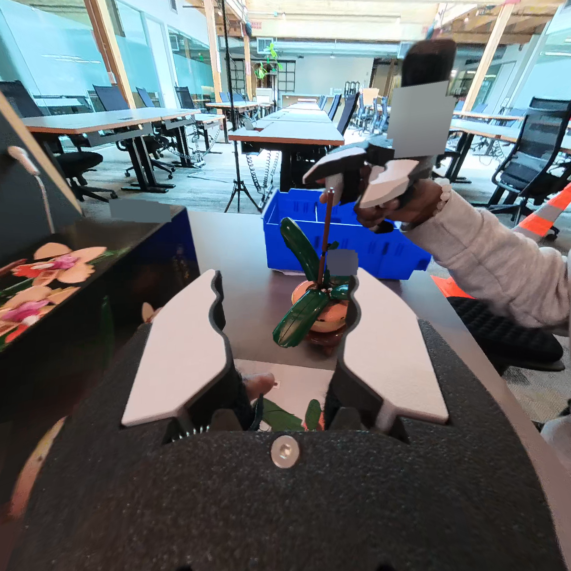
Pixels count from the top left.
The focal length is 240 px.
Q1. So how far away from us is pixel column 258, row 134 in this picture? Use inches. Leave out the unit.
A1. 63.6

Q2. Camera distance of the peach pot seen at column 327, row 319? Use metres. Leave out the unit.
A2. 0.282

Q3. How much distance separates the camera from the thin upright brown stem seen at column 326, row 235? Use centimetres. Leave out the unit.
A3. 25.2

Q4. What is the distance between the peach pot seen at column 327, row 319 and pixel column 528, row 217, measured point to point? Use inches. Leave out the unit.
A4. 57.9

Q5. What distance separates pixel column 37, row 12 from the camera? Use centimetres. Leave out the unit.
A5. 343.9

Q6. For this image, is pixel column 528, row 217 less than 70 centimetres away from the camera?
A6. Nope

